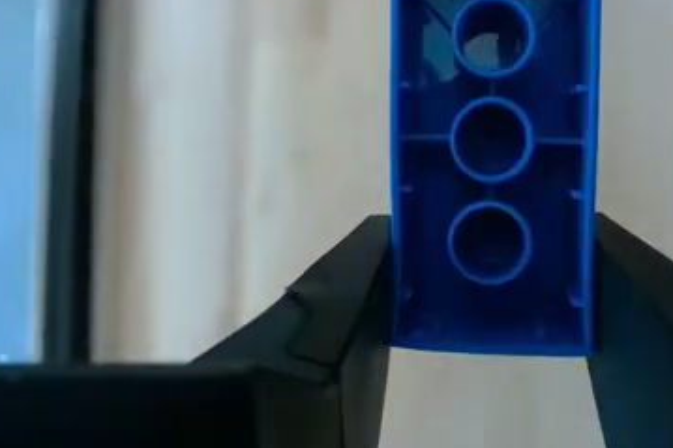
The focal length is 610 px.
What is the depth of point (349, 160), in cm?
31.4
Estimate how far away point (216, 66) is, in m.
0.34
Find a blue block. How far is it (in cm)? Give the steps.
Pixel: (488, 308)
Edge pixels: (392, 142), (595, 142)
Size in pixels = 595 − 392 = 203 px
Actual size ≈ 3.0 cm
Depth = focal length × actual size ÷ size in pixels = 610 × 3.0 ÷ 203 = 9.0 cm
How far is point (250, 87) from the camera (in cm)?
33.0
